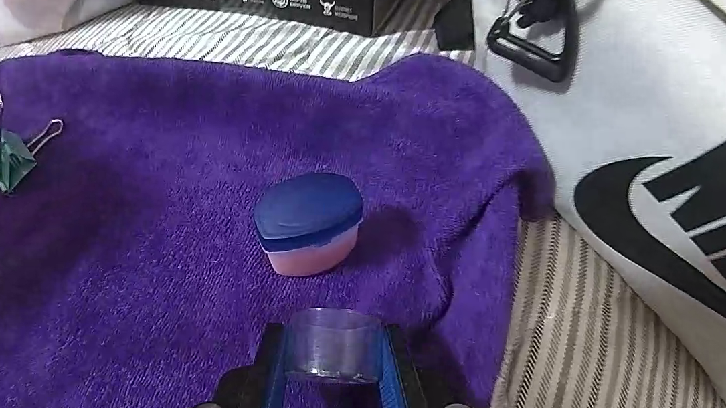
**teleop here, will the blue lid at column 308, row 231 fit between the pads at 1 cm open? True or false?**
false

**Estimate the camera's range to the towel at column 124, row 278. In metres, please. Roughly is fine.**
I'd say 0.15 m.

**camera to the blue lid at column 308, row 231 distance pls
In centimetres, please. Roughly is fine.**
The blue lid at column 308, row 231 sits about 13 cm away.

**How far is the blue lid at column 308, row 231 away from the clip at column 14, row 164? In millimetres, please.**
roughly 177 mm

